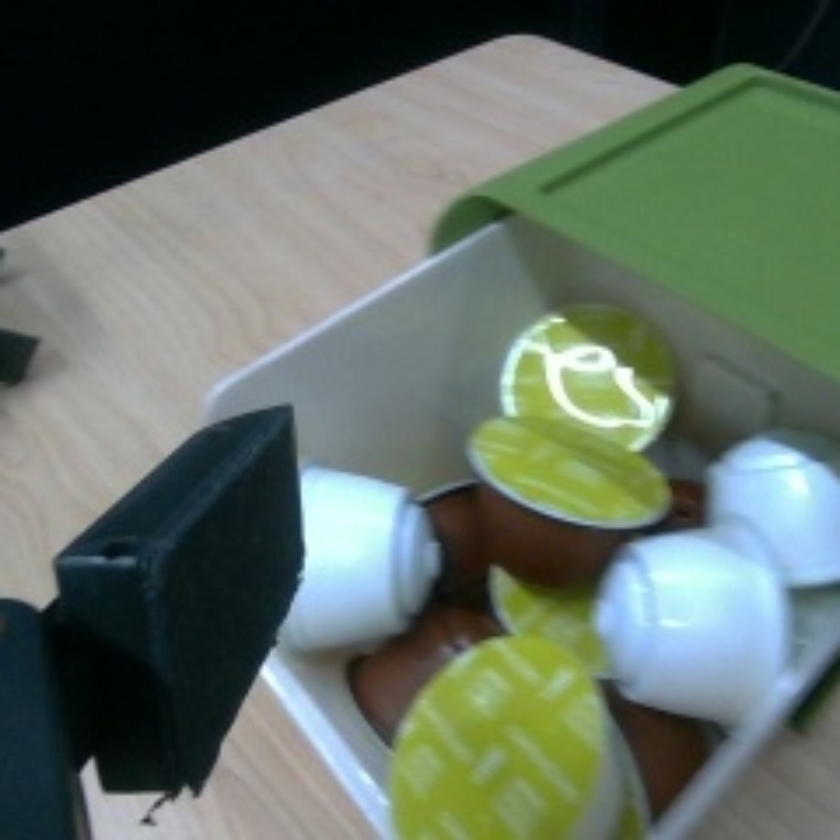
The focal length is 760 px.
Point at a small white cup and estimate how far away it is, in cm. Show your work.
Pixel: (369, 568)
Endpoints: (354, 642), (375, 482)
Apparent span = √((375 - 354)² + (642 - 482)²) = 161 px
True span ≈ 4.0 cm
Depth = focal length × true span / apparent span = 760 × 4.0 / 161 = 18.9 cm
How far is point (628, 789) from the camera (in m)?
0.164
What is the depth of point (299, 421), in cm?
20.5
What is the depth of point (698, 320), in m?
0.223
